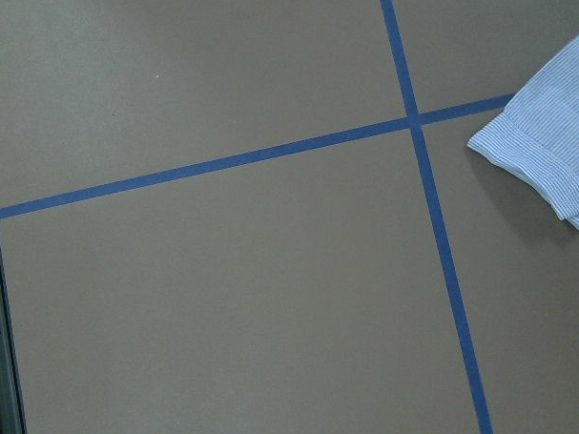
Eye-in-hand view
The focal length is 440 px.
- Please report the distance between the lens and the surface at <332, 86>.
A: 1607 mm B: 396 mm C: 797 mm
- B: 396 mm
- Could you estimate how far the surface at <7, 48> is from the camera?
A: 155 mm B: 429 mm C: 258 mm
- B: 429 mm
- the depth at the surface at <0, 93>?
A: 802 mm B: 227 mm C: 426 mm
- C: 426 mm
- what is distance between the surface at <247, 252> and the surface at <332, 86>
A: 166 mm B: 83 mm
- A: 166 mm
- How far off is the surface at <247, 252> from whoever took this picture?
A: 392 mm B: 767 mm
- A: 392 mm
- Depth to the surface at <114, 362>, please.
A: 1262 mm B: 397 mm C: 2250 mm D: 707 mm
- B: 397 mm
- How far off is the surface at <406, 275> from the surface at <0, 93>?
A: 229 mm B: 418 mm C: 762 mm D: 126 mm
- B: 418 mm
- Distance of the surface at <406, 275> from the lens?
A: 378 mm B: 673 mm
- A: 378 mm
